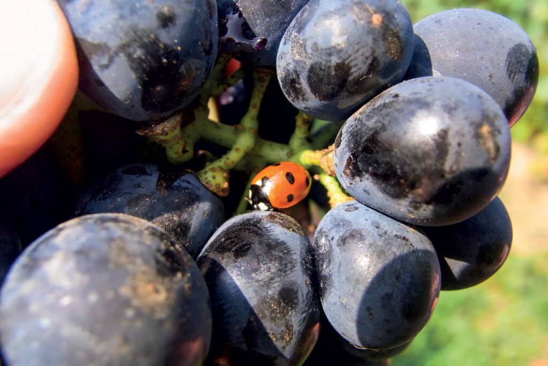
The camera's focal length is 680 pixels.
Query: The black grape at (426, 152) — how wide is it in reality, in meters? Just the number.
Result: 0.019
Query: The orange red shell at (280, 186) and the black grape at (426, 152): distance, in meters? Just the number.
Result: 0.023
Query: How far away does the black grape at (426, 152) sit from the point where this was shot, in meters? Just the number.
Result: 0.071
